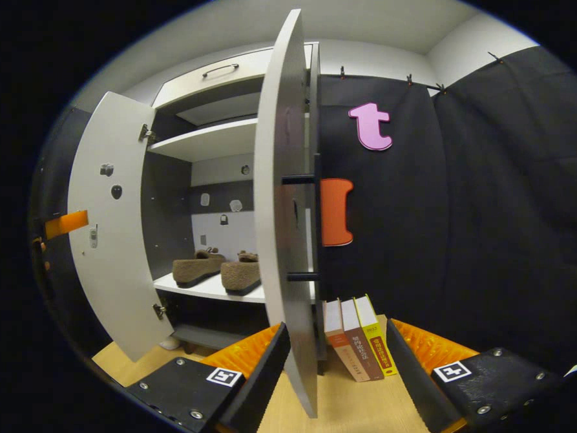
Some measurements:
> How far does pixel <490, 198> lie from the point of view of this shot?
Around 59.2 centimetres
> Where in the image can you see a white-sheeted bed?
I can't see the white-sheeted bed here.
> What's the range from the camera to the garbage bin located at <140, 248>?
I don't see the garbage bin anywhere in the frame.
